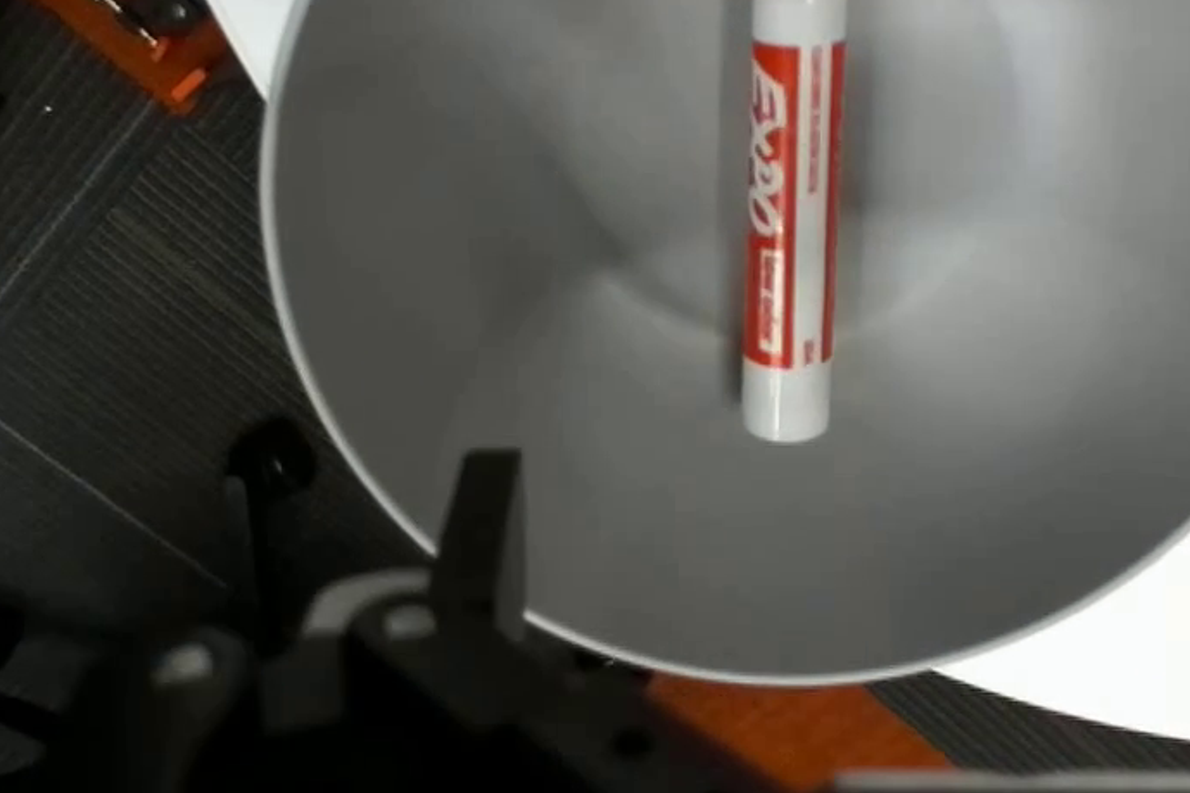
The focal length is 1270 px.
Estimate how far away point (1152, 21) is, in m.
0.218
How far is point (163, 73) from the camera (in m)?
0.963
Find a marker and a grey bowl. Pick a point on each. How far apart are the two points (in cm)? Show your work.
Marker: pixel (793, 177), depth ≈ 22.8 cm
Grey bowl: pixel (1063, 298), depth ≈ 24.9 cm
Difference in the image plane ≈ 6.0 cm
Depth difference = 24.9 - 22.8 = 2.1 cm
Straight-line distance = sqrt(difference in the image plane^2 + depth difference^2) = sqrt(6.0^2 + 2.1^2) = 6.4 cm
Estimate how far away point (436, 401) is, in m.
0.233
